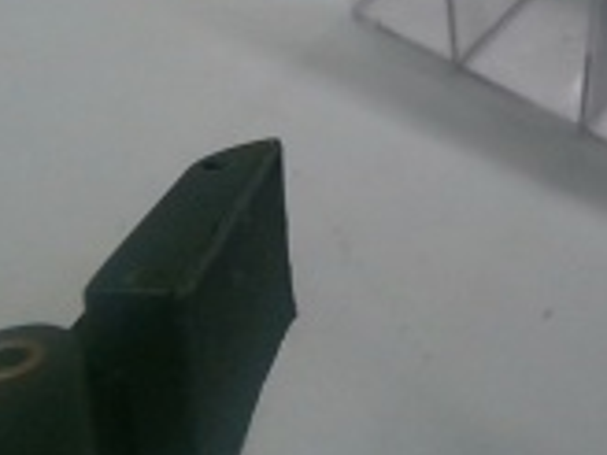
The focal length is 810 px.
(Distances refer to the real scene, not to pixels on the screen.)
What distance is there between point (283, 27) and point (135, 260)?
0.187 metres

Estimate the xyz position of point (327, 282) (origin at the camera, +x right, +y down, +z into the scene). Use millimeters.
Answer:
(7, 13, 201)

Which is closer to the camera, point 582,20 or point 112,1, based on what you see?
point 582,20

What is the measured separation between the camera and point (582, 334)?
179 millimetres

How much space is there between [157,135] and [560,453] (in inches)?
5.49

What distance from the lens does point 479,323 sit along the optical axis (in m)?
0.186

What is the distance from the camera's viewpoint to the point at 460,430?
6.88 inches

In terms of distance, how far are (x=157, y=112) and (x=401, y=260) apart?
89 mm

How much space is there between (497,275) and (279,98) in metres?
0.085

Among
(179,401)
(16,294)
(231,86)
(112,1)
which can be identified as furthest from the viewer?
(112,1)

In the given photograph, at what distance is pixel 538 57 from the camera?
0.733 feet

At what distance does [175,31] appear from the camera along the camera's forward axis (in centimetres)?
26.0

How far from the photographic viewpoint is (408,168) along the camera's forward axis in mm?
214

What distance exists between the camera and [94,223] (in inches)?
8.87

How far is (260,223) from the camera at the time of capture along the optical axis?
0.091 metres

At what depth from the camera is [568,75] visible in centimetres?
21.9

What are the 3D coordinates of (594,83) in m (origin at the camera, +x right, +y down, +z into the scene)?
(0.074, -0.037, 0.195)

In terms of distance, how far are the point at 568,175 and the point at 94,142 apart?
0.133 metres

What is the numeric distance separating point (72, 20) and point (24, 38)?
0.051 feet

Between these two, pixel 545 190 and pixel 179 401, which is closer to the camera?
pixel 179 401

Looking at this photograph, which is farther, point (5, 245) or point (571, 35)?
point (5, 245)

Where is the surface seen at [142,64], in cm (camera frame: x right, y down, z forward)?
(-4.8, -5.0, 25.5)

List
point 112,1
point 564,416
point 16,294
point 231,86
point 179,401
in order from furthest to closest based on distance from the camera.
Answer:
point 112,1, point 231,86, point 16,294, point 564,416, point 179,401
